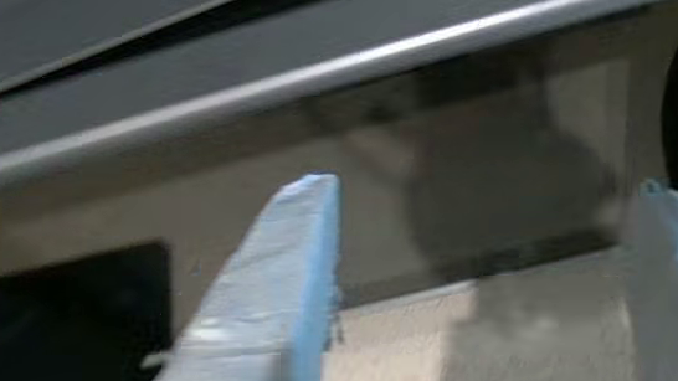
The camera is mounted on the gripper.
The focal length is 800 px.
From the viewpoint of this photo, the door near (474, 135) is 35.7 cm away.
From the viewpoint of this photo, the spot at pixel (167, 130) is 32.1 cm away.
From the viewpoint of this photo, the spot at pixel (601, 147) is 37.8 cm away.
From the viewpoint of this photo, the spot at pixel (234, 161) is 34.9 cm away.
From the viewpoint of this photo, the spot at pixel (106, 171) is 34.2 cm away.
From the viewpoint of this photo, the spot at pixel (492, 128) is 35.1 cm away.
